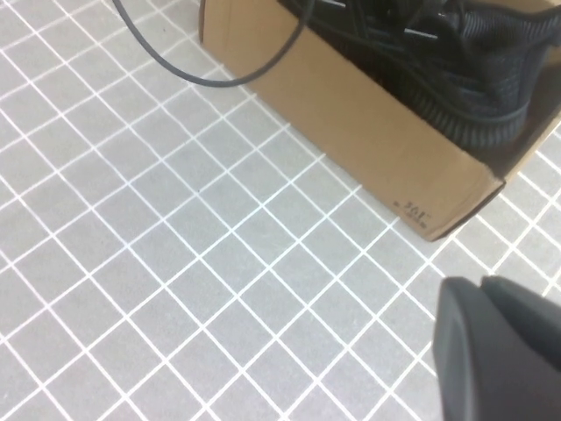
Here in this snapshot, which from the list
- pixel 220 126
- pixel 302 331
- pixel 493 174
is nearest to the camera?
pixel 493 174

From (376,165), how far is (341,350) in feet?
0.549

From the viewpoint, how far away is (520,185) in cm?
55.0

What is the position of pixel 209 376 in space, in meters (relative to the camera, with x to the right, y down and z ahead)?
(-0.050, 0.128, 0.423)

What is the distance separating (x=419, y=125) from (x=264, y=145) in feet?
0.543

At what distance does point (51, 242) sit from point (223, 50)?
250mm

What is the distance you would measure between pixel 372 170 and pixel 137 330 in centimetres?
25.0

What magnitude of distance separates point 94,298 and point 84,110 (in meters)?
0.186

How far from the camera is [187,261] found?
45.9 cm

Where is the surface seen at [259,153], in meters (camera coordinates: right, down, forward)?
(-0.013, -0.062, 0.518)

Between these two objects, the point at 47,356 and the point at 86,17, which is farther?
the point at 86,17

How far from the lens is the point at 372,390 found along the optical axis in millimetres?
438

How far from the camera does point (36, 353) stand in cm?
41.0

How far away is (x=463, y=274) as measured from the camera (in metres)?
0.496

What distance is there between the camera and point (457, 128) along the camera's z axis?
39.4 cm

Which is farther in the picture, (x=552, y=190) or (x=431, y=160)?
(x=552, y=190)

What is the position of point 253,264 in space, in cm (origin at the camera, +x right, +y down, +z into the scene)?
(-1.7, 4.3, 46.8)

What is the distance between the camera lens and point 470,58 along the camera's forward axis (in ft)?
1.156

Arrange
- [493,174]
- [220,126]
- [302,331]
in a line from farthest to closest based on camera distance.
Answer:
[220,126] > [302,331] > [493,174]

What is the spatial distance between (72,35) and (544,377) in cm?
57.0

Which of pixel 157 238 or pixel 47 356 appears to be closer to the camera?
pixel 47 356

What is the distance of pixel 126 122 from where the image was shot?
508 millimetres

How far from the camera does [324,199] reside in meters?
0.507
